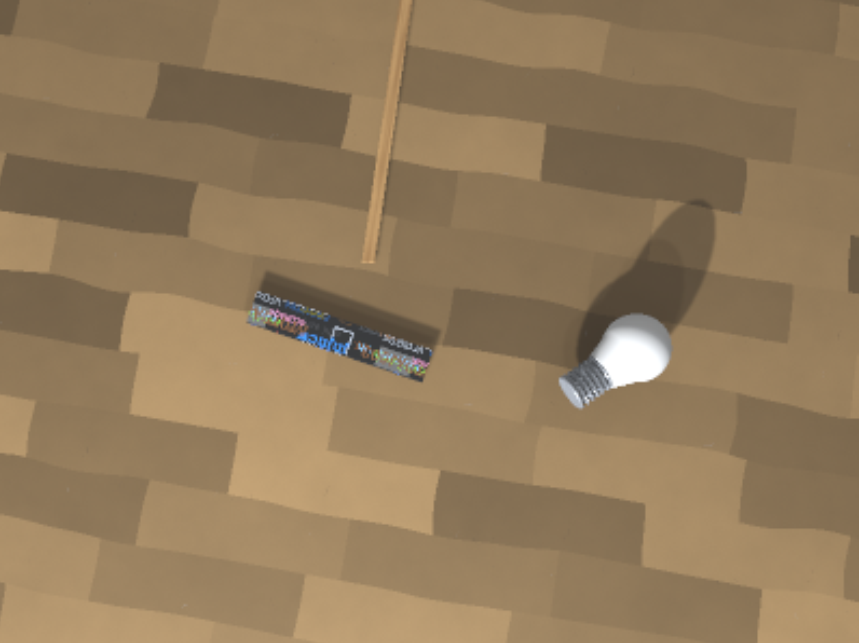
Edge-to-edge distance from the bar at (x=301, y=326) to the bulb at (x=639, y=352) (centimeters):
8.7
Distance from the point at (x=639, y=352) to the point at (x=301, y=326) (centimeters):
22.6
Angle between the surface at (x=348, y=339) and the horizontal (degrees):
1
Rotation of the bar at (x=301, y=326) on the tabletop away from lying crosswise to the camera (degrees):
18
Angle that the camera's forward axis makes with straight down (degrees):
11
